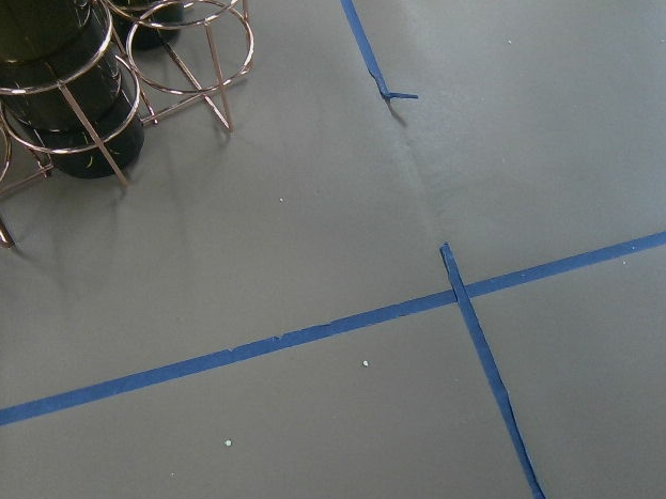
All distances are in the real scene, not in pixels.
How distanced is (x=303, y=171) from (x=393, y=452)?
8.17 inches

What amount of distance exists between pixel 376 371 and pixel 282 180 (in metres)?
0.155

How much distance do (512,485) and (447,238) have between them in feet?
0.554

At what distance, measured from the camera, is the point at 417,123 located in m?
0.404

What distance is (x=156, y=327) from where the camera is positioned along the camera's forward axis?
32.6 cm

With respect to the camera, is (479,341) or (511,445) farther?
(479,341)

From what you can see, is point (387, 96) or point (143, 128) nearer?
point (143, 128)

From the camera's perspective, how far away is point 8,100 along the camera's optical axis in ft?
0.950

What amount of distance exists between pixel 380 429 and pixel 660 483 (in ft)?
0.609

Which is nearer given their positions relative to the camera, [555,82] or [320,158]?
[320,158]

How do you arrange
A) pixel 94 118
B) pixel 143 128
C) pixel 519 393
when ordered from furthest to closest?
pixel 143 128, pixel 519 393, pixel 94 118

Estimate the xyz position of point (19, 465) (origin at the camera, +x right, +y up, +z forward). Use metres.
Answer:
(-0.184, -0.127, 0.290)

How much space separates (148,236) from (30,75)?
0.122 metres

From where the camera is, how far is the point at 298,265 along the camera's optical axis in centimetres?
35.1

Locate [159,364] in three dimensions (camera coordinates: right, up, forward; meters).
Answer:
(-0.111, -0.074, 0.318)

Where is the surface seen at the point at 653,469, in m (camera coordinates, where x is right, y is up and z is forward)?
(0.209, -0.144, 0.322)

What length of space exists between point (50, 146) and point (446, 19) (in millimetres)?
341

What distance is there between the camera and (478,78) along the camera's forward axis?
1.399ft

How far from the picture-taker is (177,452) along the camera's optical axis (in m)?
0.301

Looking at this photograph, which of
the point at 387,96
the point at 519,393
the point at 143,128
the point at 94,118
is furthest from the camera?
the point at 387,96

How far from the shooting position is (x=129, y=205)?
355 millimetres

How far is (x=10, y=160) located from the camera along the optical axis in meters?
0.355

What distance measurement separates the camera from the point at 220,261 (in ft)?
1.137
